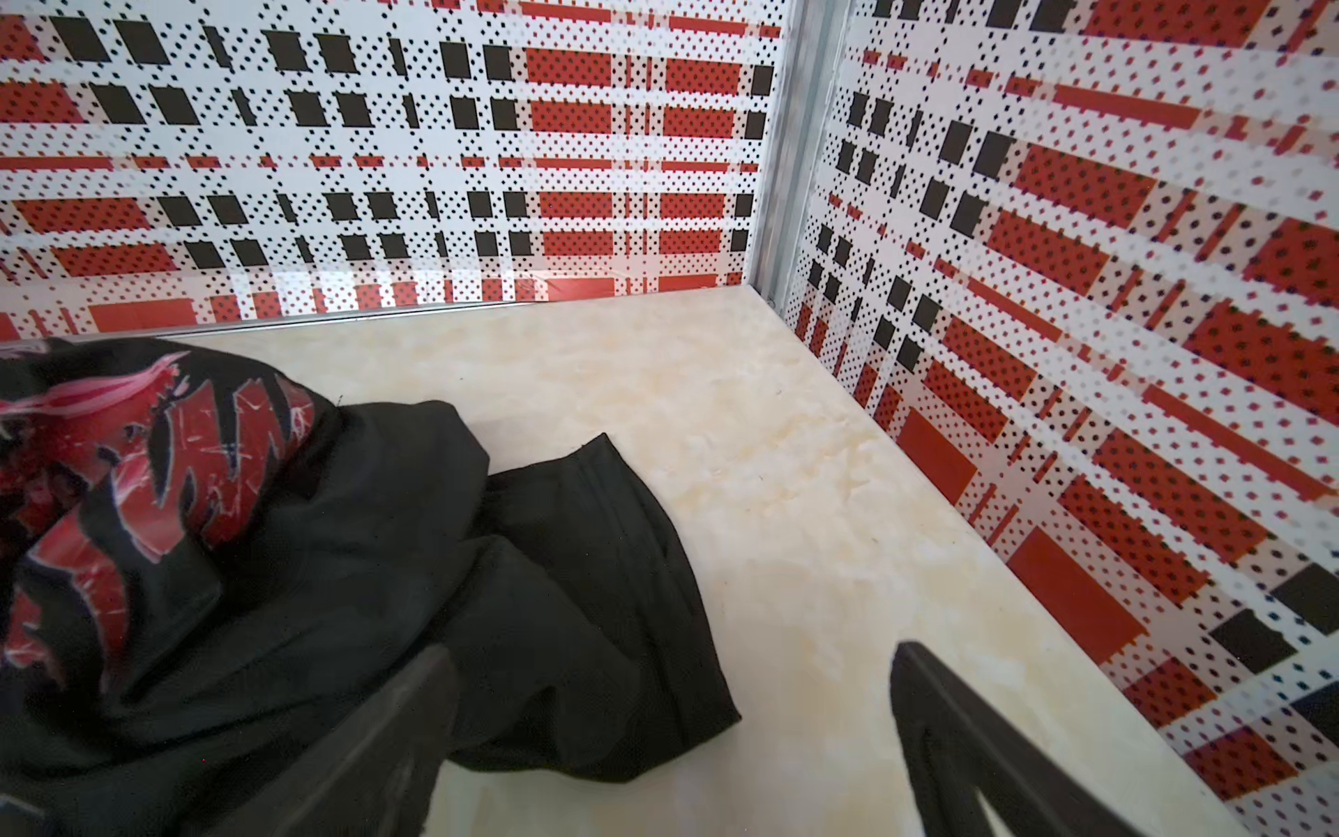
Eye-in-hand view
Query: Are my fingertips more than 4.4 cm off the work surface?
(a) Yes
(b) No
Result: (a) Yes
